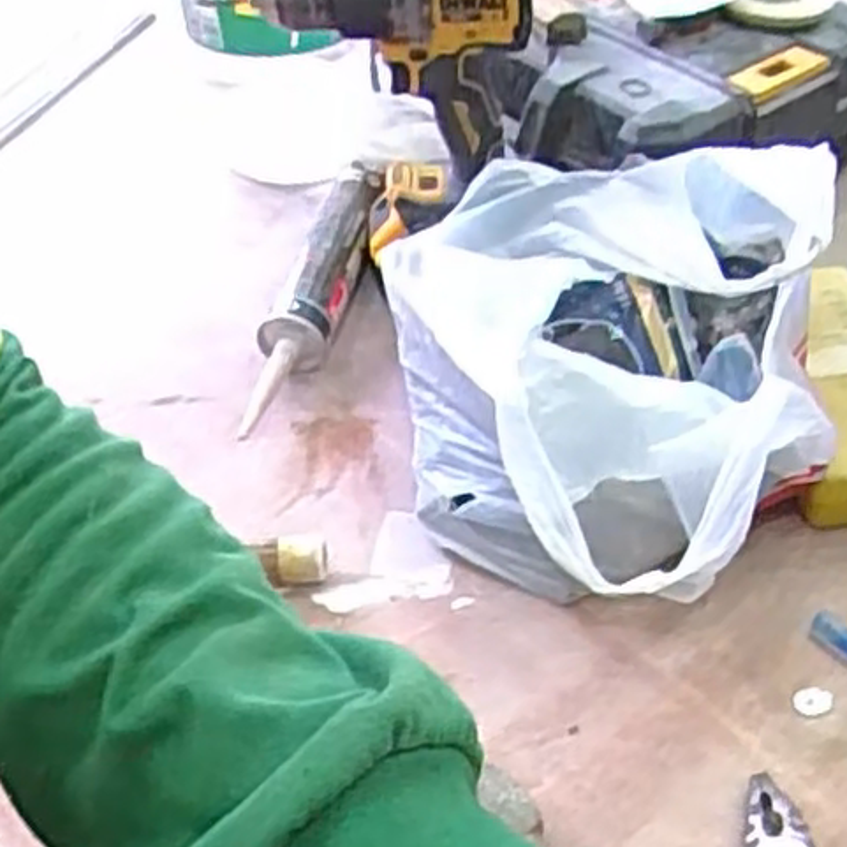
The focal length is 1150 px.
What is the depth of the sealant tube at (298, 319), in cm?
84.3
